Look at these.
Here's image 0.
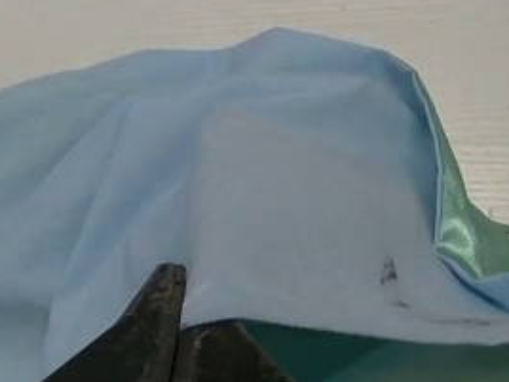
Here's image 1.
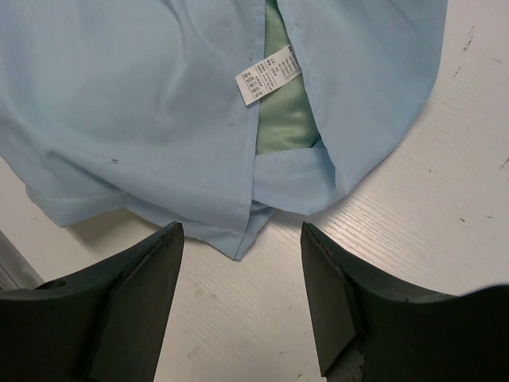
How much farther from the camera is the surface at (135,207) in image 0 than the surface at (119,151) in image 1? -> 0.151 metres
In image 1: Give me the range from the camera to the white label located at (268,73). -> ~0.275 metres
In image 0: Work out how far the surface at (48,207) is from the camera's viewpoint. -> ~0.410 metres
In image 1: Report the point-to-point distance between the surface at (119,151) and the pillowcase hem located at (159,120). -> ~0.042 metres
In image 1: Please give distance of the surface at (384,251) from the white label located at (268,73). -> ~0.187 metres
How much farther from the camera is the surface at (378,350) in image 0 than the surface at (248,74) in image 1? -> 0.076 metres
